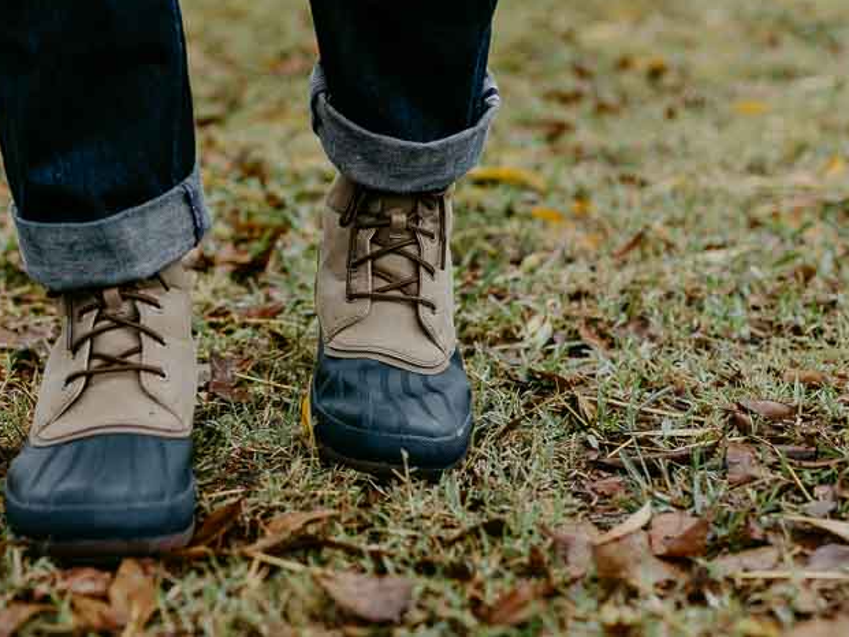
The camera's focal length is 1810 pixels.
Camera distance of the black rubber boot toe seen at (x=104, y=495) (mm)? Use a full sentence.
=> The estimated depth of the black rubber boot toe seen at (x=104, y=495) from the camera is 1027 millimeters.
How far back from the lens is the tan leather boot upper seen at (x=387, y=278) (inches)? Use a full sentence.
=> From the viewpoint of this photo, the tan leather boot upper seen at (x=387, y=278) is 45.9 inches away.
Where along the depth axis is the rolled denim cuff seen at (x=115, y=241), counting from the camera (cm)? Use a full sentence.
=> The distance from the camera to the rolled denim cuff seen at (x=115, y=241) is 106.4 centimeters.
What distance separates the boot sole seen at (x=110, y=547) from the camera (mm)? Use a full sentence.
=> The z-distance from the camera to the boot sole seen at (x=110, y=547) is 1023 millimeters.
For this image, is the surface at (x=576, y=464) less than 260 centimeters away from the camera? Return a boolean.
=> True
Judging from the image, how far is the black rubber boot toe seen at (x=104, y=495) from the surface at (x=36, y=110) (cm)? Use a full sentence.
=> The straight-line distance between the black rubber boot toe seen at (x=104, y=495) and the surface at (x=36, y=110) is 22.3 centimeters.
